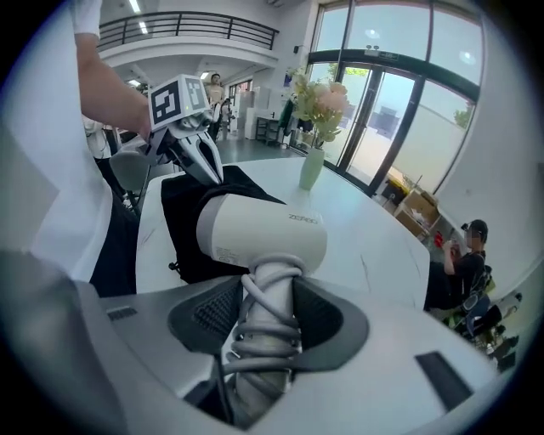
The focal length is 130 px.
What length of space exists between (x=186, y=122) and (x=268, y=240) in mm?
211

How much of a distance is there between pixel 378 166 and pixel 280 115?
2490mm

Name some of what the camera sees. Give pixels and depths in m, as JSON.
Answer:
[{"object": "hair dryer", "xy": [264, 232], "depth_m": 0.105}]

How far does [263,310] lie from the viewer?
77 mm

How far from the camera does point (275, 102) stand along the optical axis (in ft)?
9.72

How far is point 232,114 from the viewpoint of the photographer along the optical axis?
3869 millimetres

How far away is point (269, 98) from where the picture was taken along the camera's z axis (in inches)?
121.45

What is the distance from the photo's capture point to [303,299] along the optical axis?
77 mm

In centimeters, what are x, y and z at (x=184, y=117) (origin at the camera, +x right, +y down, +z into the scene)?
(-12.8, -14.4, 14.5)

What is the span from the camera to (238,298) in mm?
88

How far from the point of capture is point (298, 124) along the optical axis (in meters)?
2.60

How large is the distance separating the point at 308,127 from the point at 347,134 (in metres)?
0.85

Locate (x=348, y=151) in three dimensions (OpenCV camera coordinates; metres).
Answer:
(1.679, -1.311, 2.317)

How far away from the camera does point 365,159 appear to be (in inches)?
83.45

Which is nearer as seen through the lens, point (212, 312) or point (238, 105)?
point (212, 312)

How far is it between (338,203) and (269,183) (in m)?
0.22

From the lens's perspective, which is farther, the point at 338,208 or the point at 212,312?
the point at 338,208

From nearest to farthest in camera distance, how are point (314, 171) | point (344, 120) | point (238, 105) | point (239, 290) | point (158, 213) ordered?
point (239, 290), point (158, 213), point (314, 171), point (344, 120), point (238, 105)
